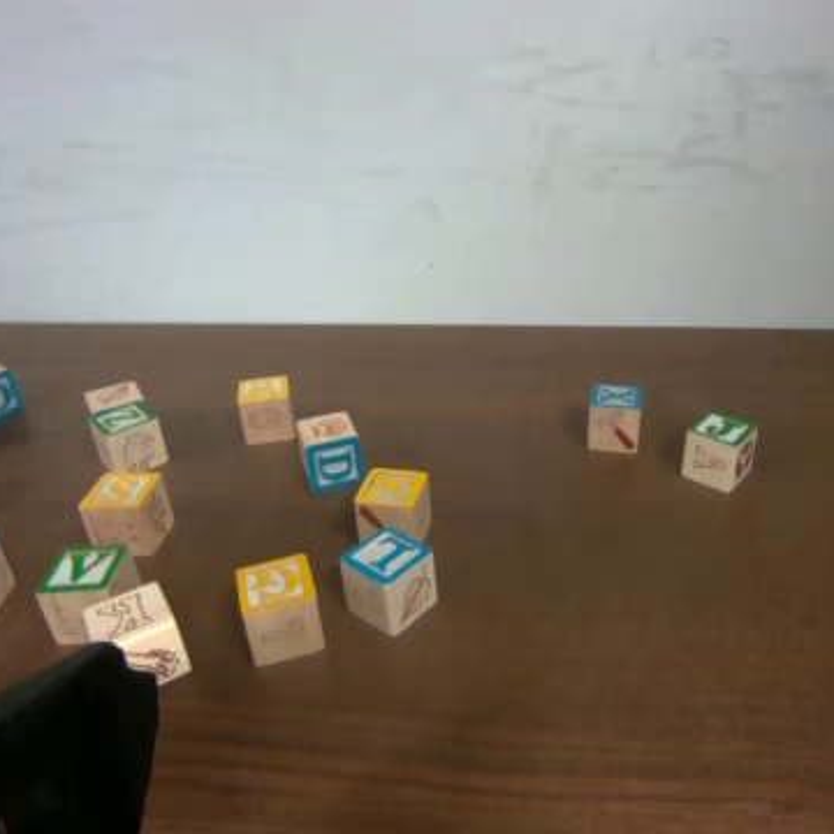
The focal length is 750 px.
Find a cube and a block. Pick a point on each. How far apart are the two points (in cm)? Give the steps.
Cube: at (279, 591), depth: about 31.3 cm
Block: at (392, 591), depth: about 32.1 cm
Gap across the image: about 4.6 cm
Depth gap = 32.1 - 31.3 = 0.8 cm
Straight-line distance = sqrt(gap across the image^2 + depth gap^2) = sqrt(4.6^2 + 0.8^2) = 4.7 cm
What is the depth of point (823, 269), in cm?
60.3
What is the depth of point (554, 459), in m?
0.459
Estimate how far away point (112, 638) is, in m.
0.294
